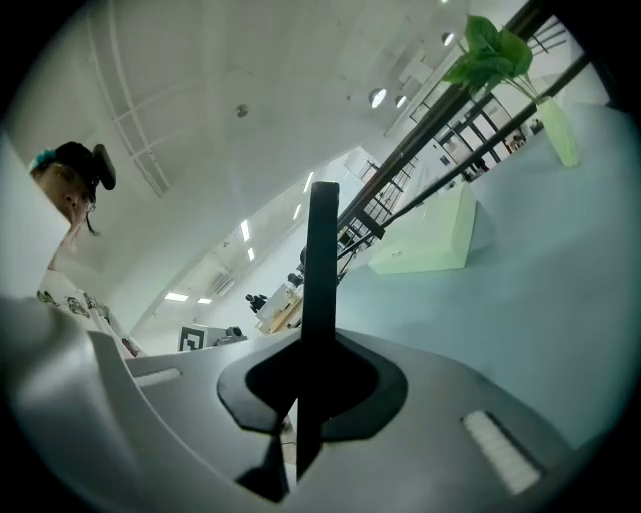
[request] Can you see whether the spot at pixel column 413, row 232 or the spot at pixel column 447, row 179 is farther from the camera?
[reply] spot at pixel column 447, row 179
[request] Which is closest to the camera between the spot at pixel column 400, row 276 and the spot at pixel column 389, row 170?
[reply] spot at pixel column 400, row 276
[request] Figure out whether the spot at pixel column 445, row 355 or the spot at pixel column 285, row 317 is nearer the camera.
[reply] spot at pixel column 445, row 355
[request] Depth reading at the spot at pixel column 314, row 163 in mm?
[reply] 3195
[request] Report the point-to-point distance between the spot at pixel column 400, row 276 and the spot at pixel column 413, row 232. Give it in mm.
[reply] 128
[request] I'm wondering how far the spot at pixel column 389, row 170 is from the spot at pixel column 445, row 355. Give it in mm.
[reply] 688
